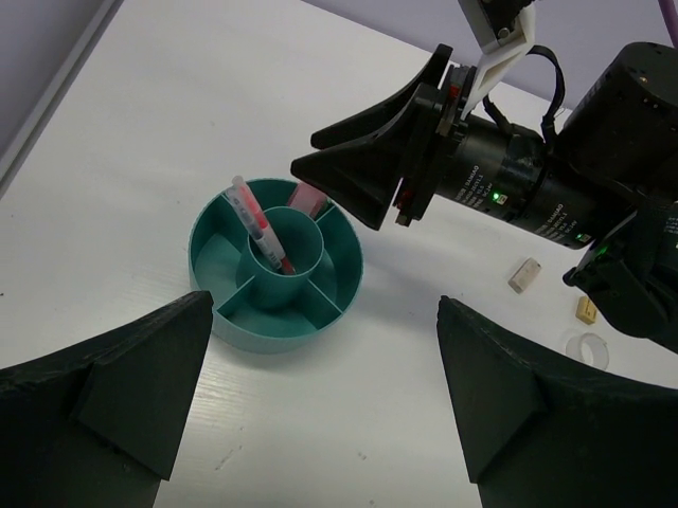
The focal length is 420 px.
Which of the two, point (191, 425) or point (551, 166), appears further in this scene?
point (191, 425)

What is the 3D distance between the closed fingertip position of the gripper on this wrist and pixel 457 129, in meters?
0.142

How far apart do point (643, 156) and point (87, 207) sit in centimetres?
45.3

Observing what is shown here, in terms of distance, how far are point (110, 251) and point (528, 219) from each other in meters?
0.369

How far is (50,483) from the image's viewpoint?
2.77 inches

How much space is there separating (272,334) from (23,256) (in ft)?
0.781

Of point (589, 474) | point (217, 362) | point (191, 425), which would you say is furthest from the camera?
point (217, 362)

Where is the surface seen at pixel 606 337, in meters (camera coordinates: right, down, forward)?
(0.358, 0.106, 0.551)

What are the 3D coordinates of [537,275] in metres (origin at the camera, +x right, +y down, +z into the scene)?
(0.267, 0.024, 0.557)

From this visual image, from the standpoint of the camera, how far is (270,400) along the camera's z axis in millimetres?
393

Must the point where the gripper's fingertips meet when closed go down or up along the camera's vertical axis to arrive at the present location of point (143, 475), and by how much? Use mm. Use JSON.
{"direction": "down", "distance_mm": 36}

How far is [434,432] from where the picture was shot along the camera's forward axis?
429mm

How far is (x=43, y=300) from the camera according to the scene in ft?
1.205

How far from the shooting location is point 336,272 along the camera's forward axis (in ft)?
1.407

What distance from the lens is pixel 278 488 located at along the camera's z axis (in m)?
0.366

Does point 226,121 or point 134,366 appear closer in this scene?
point 134,366

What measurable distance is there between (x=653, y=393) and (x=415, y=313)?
42.3 centimetres

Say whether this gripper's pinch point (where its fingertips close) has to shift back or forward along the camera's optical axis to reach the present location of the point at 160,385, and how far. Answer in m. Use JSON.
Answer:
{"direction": "back", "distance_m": 0.041}

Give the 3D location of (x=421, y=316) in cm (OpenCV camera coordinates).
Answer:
(9.4, 6.8, 47.8)

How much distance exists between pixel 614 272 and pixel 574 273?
25 millimetres

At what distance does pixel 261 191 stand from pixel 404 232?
203 mm

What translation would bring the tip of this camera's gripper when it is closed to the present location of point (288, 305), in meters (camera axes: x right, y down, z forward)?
(-0.042, 0.028, 0.246)

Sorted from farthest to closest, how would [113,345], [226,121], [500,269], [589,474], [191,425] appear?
[500,269] → [226,121] → [191,425] → [113,345] → [589,474]

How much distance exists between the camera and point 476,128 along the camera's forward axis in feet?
0.840

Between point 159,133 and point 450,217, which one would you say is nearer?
point 159,133

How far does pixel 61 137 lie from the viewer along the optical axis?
0.431 meters

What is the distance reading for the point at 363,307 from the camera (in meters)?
0.461
